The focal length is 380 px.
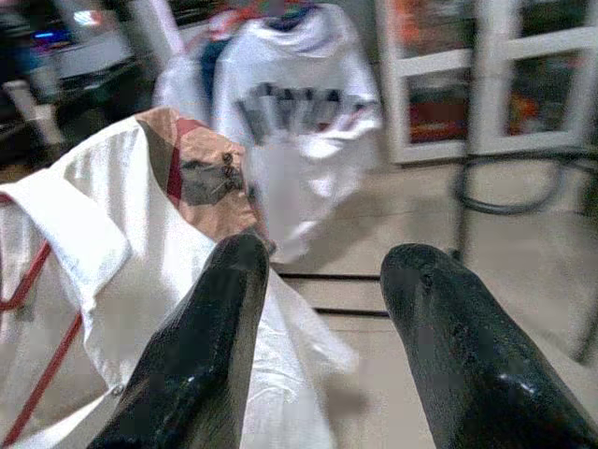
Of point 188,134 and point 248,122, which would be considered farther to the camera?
point 248,122

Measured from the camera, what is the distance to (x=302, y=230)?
3.082ft

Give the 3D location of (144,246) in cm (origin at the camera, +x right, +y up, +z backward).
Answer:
(-14.4, -2.4, -35.1)

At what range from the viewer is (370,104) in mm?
922

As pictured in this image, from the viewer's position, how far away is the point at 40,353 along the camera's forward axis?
0.319 m

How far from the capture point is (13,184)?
27.1cm

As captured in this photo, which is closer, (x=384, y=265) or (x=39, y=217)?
(x=384, y=265)

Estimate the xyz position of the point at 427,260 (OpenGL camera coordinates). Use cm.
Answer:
(3.0, -0.9, -8.7)

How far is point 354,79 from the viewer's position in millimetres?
883

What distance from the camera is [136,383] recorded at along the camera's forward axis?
0.193ft

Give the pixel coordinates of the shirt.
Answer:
(121,310)

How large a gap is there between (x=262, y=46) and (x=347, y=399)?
30.89 inches

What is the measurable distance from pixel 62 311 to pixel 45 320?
0.014 metres

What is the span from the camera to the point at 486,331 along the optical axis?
0.062m

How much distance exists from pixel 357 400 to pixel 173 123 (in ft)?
2.511

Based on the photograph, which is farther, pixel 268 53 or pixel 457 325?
pixel 268 53

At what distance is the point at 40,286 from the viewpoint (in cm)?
30.7

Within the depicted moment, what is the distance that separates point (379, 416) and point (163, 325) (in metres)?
0.899
